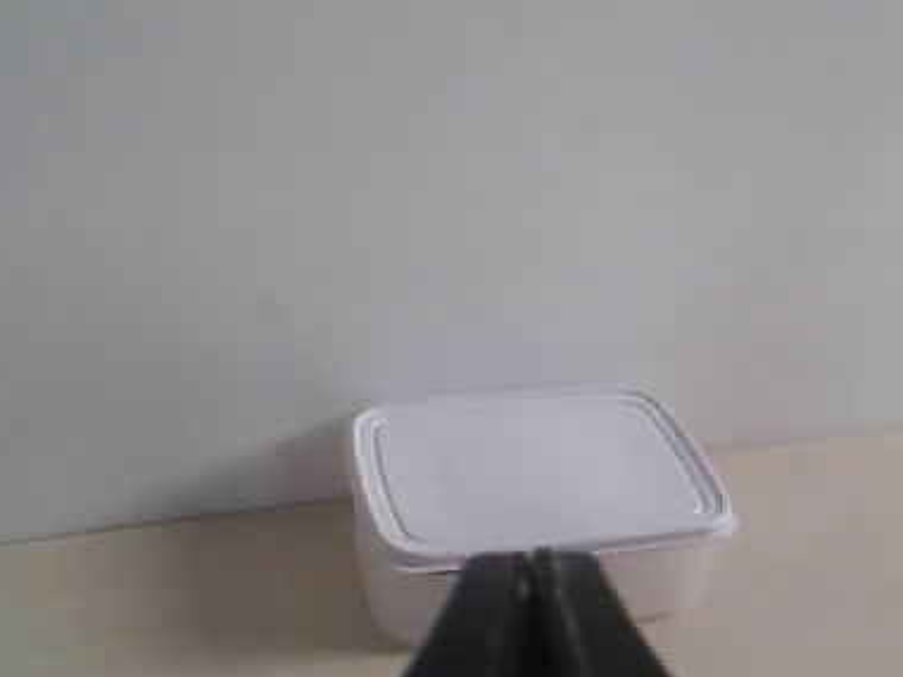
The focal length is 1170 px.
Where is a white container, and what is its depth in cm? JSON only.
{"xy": [535, 485], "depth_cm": 60.3}
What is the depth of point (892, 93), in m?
0.63
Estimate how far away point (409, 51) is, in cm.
53.6
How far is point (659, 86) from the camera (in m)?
0.59
